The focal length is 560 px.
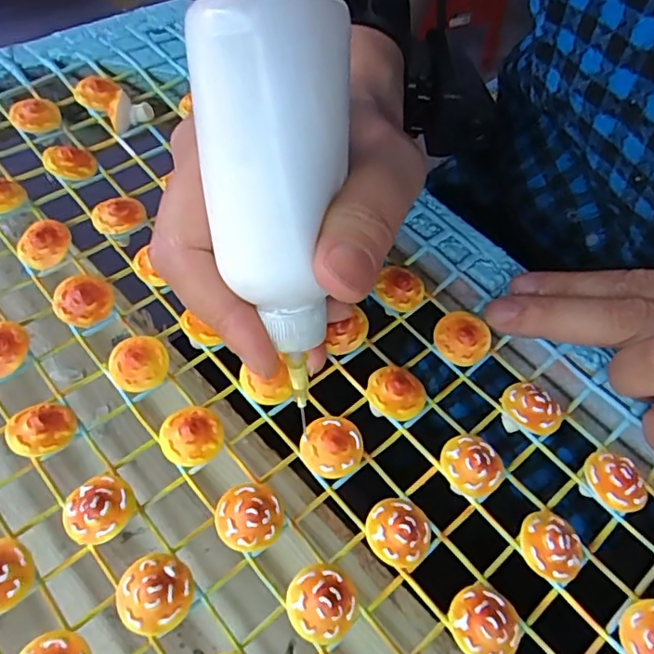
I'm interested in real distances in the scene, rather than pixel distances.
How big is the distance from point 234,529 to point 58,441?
62 mm

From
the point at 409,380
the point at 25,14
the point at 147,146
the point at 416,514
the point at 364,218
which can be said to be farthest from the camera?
the point at 25,14

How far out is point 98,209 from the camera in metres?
0.222

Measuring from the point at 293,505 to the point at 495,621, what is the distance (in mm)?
76

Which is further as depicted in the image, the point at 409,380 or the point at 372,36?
the point at 372,36

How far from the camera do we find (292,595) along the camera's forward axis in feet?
0.506

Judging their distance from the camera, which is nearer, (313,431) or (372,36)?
(313,431)

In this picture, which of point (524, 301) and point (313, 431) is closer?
point (313, 431)

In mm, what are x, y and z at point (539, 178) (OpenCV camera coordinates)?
(110, -77, 289)

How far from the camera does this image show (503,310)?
0.670ft

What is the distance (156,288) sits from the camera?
21.0 centimetres

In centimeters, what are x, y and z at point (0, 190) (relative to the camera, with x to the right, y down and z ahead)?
(-12.7, -5.3, 21.5)

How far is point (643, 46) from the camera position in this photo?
0.179 meters

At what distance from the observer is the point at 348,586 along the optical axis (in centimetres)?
15.7

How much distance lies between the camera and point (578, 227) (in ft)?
0.862

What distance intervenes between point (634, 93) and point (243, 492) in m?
0.183

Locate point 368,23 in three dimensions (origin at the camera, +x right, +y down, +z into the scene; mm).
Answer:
(17, -126, 231)

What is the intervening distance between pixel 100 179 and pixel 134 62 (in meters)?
0.076

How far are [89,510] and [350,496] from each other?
0.077m

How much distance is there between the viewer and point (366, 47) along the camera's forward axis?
218 mm

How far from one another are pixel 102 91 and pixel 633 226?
23.4 centimetres

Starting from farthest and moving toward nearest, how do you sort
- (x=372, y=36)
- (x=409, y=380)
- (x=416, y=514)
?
(x=372, y=36)
(x=409, y=380)
(x=416, y=514)

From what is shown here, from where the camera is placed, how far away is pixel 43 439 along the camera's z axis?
171 millimetres
